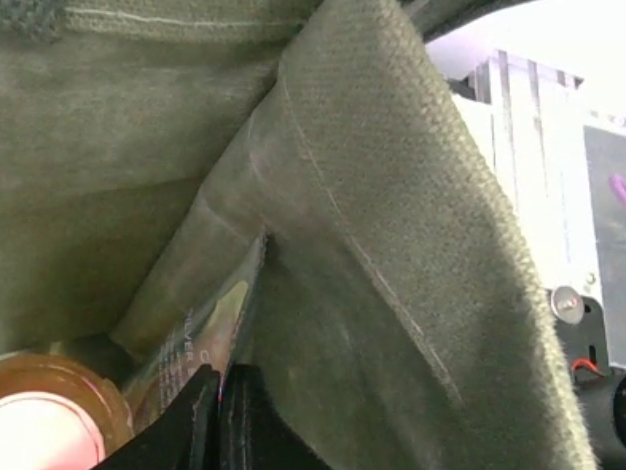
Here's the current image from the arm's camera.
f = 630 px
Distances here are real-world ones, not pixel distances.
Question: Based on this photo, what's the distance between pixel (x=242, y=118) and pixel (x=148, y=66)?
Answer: ~2.7 centimetres

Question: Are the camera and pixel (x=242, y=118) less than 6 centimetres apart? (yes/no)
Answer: no

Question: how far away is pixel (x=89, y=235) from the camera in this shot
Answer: ~17.8 centimetres

